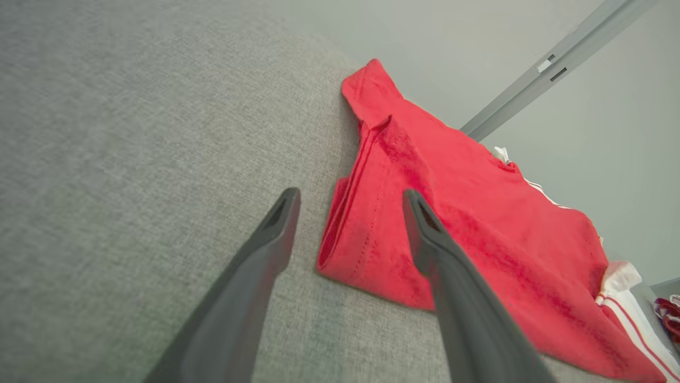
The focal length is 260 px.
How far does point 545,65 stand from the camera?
529 mm

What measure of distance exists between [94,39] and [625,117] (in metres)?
0.896

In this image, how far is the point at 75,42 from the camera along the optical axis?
0.126 metres

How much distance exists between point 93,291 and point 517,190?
37.8 cm

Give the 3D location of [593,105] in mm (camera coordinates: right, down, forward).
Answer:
(568, -169, 559)

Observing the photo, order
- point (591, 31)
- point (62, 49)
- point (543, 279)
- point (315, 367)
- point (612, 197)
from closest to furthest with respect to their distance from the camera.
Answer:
1. point (315, 367)
2. point (62, 49)
3. point (543, 279)
4. point (591, 31)
5. point (612, 197)

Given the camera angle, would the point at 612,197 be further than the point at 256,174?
Yes

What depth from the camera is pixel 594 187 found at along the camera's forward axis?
693 millimetres

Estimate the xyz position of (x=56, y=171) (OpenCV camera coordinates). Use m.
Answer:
(-0.108, -0.003, 0.091)

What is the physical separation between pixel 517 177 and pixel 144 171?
0.393 m

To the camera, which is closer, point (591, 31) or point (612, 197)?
point (591, 31)

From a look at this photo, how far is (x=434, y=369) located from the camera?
121 mm

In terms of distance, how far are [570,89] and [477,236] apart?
601mm

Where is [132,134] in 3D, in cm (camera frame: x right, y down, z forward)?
(-9.4, -2.1, 11.3)

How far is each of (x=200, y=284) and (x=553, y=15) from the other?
68.1cm

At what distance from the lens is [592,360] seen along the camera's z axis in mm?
177

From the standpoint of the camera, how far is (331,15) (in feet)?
1.759

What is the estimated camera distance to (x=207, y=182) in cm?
11.8

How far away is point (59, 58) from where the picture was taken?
11.6 cm

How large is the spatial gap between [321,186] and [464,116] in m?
0.601

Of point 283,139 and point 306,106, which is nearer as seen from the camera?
point 283,139

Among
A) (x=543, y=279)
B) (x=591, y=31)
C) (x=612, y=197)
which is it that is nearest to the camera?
(x=543, y=279)

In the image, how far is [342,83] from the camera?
23.3 cm
